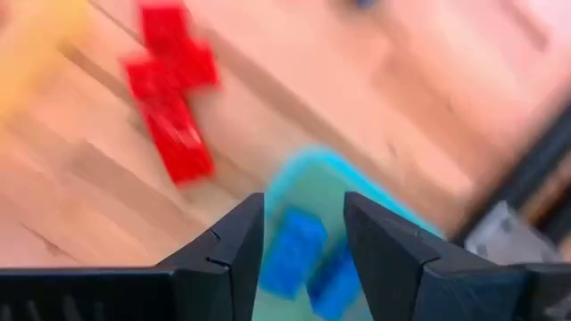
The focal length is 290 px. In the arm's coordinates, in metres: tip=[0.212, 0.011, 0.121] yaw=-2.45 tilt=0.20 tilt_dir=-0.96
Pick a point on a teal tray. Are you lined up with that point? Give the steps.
Teal tray: at (316, 177)
Where the gripper would land: (294, 155)
Offset right in the picture ≈ 0.018 m
Offset up in the picture ≈ -0.019 m
Picture right, in the arm's axes = (cos(yaw), sin(yaw)) = (cos(-2.45), sin(-2.45)) = (-0.770, -0.638)
Picture up, in the arm's axes = (-sin(yaw), cos(yaw)) = (0.638, -0.770)
Move = offset right × picture right + offset up × picture up = 0.018 × (-0.770, -0.638) + (-0.019) × (0.638, -0.770) = (-0.026, 0.003) m
New position = tip + move = (0.212, 0.011) + (-0.026, 0.003) = (0.186, 0.014) m
Distance to move = √((-0.026)² + 0.003²) = 0.026 m
Lined up (within 0.02 m)? 0.026 ≥ 0.02, so no
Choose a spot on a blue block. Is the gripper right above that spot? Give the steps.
Blue block: at (296, 248)
Where the gripper would land: (294, 155)
Offset right in the picture ≈ 0.002 m
Offset up in the picture ≈ -0.073 m
Picture right, in the arm's axes = (cos(yaw), sin(yaw)) = (cos(-2.45), sin(-2.45)) = (-0.770, -0.638)
Picture up, in the arm's axes = (-sin(yaw), cos(yaw)) = (0.638, -0.770)
Move = offset right × picture right + offset up × picture up = 0.002 × (-0.770, -0.638) + (-0.073) × (0.638, -0.770) = (-0.048, 0.055) m
New position = tip + move = (0.212, 0.011) + (-0.048, 0.055) = (0.164, 0.066) m
Distance to move = √((-0.048)² + 0.055²) = 0.073 m
Lined up (within 0.02 m)? 0.073 ≥ 0.02, so no
